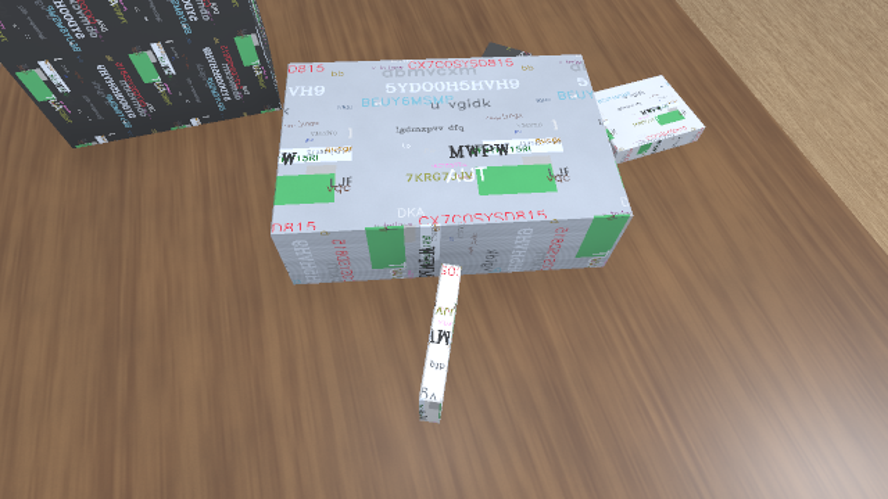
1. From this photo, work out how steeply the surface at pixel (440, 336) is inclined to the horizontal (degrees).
approximately 0 deg
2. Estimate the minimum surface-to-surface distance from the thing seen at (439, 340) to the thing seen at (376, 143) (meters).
approximately 0.012 m
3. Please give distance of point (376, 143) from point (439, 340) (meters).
approximately 0.110 m
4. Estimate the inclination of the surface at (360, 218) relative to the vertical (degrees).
approximately 90 deg
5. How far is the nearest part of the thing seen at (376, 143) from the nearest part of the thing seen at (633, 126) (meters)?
approximately 0.010 m
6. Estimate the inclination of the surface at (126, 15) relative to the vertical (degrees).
approximately 0 deg
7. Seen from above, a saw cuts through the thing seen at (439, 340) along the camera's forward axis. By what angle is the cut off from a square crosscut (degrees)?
approximately 82 deg
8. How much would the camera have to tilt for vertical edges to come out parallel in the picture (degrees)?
approximately 59 deg
